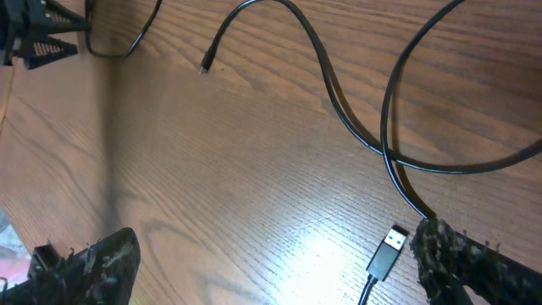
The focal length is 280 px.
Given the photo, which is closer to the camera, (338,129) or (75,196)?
(338,129)

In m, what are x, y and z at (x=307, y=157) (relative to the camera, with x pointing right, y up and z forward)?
(0.035, -0.006, 0.247)

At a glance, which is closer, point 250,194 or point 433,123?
point 433,123

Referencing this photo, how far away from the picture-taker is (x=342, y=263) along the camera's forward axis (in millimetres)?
226

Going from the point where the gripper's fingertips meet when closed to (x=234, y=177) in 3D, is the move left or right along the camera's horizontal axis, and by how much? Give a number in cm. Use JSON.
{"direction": "left", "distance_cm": 3.6}

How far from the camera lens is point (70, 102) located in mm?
484

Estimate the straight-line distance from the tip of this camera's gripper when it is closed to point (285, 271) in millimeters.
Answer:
176

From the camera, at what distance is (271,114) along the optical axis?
0.269 m

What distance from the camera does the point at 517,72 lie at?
0.577 feet

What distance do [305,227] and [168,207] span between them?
0.183 metres

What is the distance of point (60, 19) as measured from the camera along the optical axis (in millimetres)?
391

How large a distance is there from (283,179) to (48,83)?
1.804ft

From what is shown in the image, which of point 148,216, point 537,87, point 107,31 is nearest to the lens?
point 537,87

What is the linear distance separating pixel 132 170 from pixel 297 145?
0.252 metres

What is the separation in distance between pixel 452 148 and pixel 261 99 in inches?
6.63

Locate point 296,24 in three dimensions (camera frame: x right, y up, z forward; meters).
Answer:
(0.027, 0.121, 0.261)

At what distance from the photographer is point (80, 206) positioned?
447mm

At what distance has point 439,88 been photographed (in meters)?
0.197

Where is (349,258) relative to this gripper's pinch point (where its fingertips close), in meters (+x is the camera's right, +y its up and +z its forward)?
(0.066, -0.053, 0.129)

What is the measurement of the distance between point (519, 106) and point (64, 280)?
0.798 feet

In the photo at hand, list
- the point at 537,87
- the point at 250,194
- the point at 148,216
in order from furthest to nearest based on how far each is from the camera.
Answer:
the point at 148,216 → the point at 250,194 → the point at 537,87

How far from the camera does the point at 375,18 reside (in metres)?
0.223

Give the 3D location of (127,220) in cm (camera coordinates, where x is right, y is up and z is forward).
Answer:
(-19.6, -9.7, 38.0)

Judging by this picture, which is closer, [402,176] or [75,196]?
[402,176]

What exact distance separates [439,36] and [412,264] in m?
0.168

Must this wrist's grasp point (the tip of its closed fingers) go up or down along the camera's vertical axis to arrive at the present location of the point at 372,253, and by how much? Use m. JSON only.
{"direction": "down", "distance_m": 0.046}

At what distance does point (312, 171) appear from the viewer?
0.244 meters
